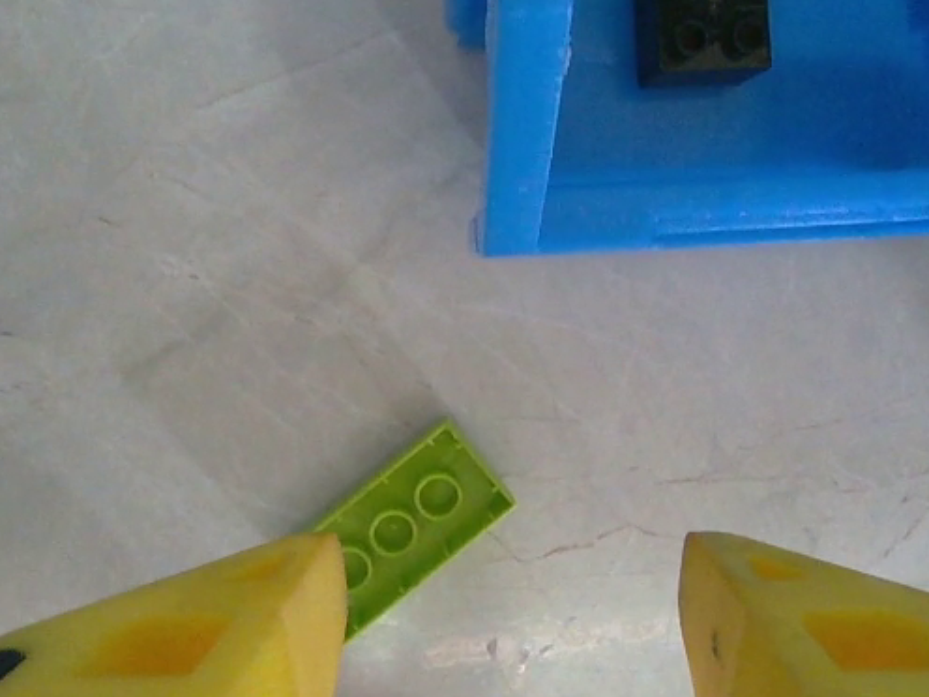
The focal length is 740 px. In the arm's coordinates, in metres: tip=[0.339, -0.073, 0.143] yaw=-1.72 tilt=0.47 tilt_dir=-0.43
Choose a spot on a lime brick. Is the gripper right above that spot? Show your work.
Lime brick: pixel (409, 527)
Where the gripper would land: (452, 419)
Gap right in the image ≈ -0.013 m
Gap up in the image ≈ -0.030 m
Image right, in the arm's axes = (cos(yaw), sin(yaw)) = (cos(-1.72), sin(-1.72)) = (-0.149, -0.989)
Image up, in the arm's axes = (-sin(yaw), cos(yaw)) = (0.989, -0.149)
Move = gap right × image right + gap up × image up = -0.013 × (-0.149, -0.989) + (-0.030) × (0.989, -0.149) = (-0.028, 0.017) m
Target = tip + move = (0.339, -0.073) + (-0.028, 0.017) = (0.311, -0.056) m
Length of the move = √((-0.028)² + 0.017²) = 0.033 m
Lined up (within 0.02 m)? 0.033 ≥ 0.02, so no
